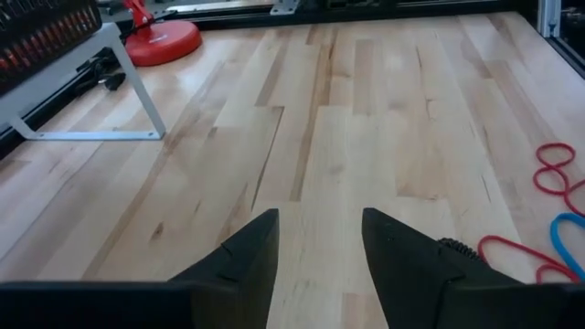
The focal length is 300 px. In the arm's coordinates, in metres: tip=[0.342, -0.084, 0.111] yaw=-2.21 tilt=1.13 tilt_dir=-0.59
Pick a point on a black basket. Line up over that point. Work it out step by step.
Black basket: at (46, 26)
Going straight down, the gripper lands at: (329, 327)
Offset right in the image ≈ -0.193 m
Offset up in the image ≈ 0.163 m
Image right, in the arm's axes = (cos(yaw), sin(yaw)) = (cos(-2.21), sin(-2.21)) = (-0.597, -0.803)
Image up, in the arm's axes = (-sin(yaw), cos(yaw)) = (0.803, -0.597)
Move = offset right × image right + offset up × image up = -0.193 × (-0.597, -0.803) + 0.163 × (0.803, -0.597) = (0.246, 0.058) m
Goal = tip + move = (0.342, -0.084) + (0.246, 0.058) = (0.588, -0.026) m
Distance to move = √(0.246² + 0.058²) = 0.253 m
Already lined up (within 0.02 m)? 0.253 ≥ 0.02, so no
